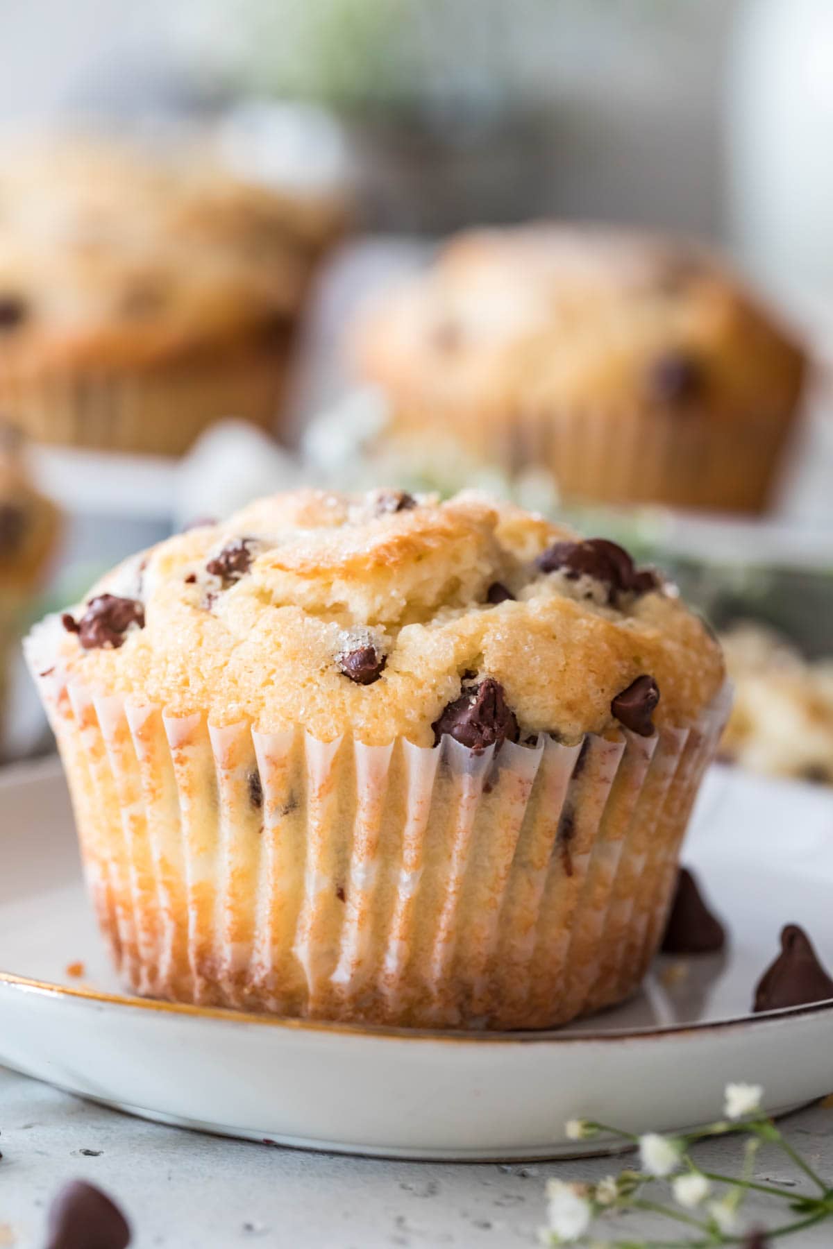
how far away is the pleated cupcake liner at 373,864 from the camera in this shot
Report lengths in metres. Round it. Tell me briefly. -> 0.22 m from the camera.
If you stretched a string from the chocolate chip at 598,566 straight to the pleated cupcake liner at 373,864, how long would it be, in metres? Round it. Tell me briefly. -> About 0.04 m.
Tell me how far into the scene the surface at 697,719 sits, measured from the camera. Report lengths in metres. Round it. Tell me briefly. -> Approximately 0.23 m.
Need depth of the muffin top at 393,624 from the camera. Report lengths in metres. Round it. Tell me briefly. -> Depth: 0.22 m.
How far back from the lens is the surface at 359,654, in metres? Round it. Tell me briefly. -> About 0.22 m.
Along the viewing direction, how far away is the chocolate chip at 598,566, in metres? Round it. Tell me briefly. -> The chocolate chip at 598,566 sits about 0.24 m away.
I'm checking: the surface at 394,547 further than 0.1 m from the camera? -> yes
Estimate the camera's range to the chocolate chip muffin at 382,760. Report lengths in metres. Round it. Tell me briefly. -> 0.22 m, roughly.
